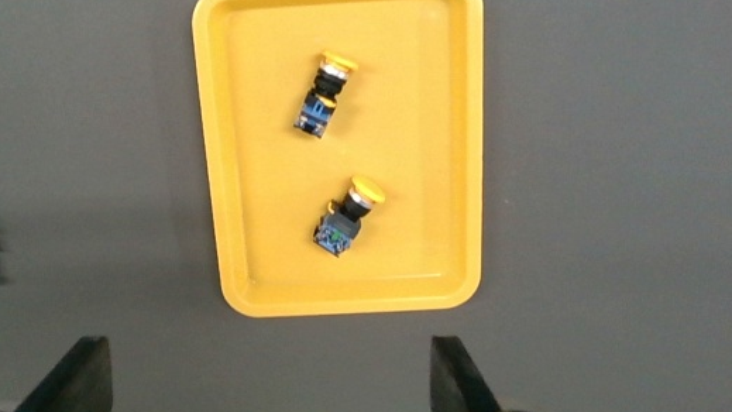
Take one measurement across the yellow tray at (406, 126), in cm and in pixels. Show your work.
True size: about 26.5 cm
Edges: (206, 151), (481, 136)
Size in pixels = sqrt((481 - 206)^2 + (151 - 136)^2) = 275 px
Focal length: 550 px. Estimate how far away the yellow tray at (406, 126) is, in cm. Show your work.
Depth = focal length * true size / size in pixels = 550 * 26.5 / 275 = 53.0 cm
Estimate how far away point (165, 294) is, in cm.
60.2
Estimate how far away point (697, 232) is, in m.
0.561
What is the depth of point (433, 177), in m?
0.555
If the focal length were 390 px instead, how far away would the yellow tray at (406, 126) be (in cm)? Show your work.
Depth = focal length * true size / size in pixels = 390 * 26.5 / 275 = 37.6 cm
